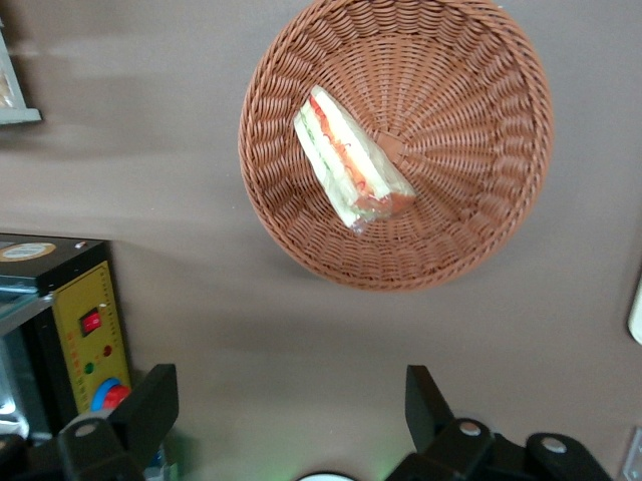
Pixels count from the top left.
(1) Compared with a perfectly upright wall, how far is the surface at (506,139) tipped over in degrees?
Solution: 26
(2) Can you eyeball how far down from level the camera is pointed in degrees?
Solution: 69
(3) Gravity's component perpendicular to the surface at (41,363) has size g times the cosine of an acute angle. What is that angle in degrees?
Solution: 17
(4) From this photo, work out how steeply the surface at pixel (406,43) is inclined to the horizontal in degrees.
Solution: 4
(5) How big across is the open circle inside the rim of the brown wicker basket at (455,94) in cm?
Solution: 27.4
